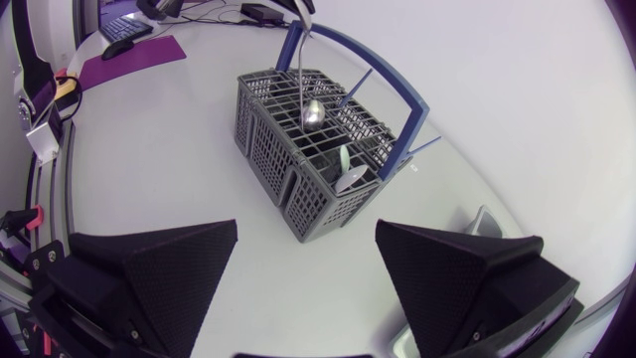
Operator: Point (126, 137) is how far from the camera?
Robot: approximately 299 millimetres
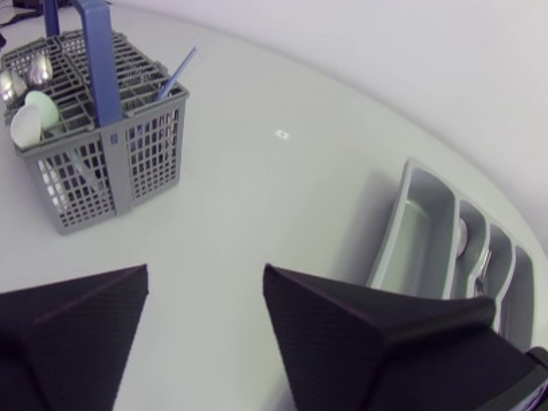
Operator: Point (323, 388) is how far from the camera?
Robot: approximately 74 millimetres
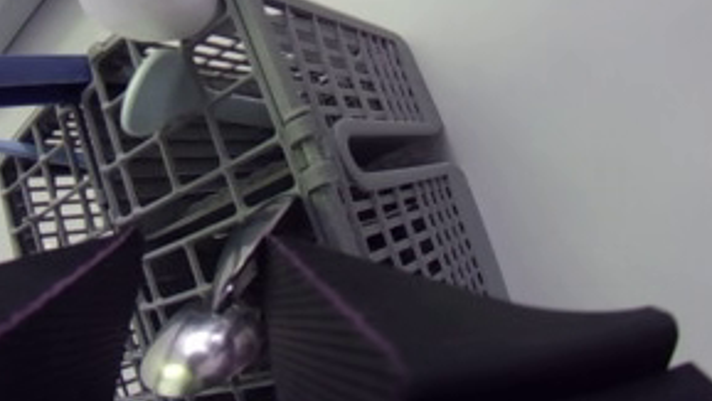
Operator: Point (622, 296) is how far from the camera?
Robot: approximately 207 millimetres
